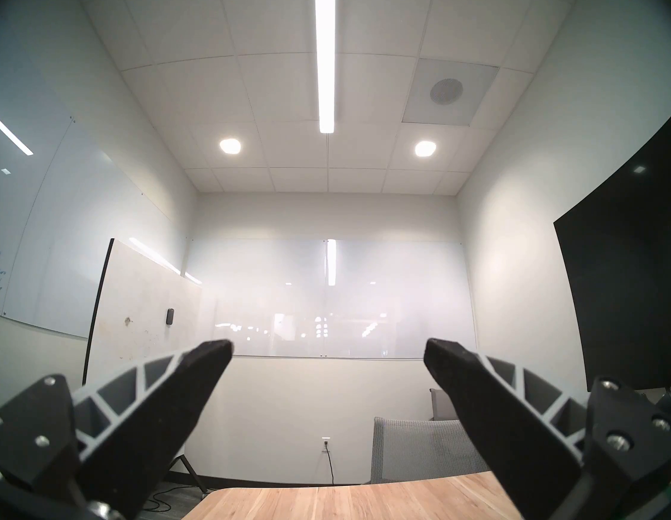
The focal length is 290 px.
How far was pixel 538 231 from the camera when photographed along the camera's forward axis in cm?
191.8

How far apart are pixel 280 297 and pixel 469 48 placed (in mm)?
2594

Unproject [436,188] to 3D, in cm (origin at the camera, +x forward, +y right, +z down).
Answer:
(327.3, 115.6, -82.0)

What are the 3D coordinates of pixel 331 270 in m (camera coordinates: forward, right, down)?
(3.055, -0.032, 0.106)

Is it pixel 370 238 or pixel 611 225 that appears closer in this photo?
pixel 611 225

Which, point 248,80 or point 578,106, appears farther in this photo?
point 248,80

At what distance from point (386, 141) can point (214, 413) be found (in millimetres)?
2984

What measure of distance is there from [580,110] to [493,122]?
3.115 feet

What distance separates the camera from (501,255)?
7.898 feet

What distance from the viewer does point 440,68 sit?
1905mm

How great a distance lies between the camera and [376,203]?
3.362 m

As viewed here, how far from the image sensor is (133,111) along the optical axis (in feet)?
6.824

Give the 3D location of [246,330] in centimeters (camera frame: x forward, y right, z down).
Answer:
(281.9, -88.3, 70.0)

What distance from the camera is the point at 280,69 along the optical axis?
6.414 feet

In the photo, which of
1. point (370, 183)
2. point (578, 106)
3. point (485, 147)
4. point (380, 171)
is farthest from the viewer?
point (370, 183)

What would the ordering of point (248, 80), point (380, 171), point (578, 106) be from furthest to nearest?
1. point (380, 171)
2. point (248, 80)
3. point (578, 106)

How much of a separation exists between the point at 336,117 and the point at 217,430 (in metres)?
2.975

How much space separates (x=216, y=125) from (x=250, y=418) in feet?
8.702

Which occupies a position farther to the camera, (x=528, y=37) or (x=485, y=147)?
(x=485, y=147)

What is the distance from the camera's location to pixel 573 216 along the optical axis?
142.8 cm

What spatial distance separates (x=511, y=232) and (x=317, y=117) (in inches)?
72.71

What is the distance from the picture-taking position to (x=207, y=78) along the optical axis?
1990 millimetres

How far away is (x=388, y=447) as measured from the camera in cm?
111.9
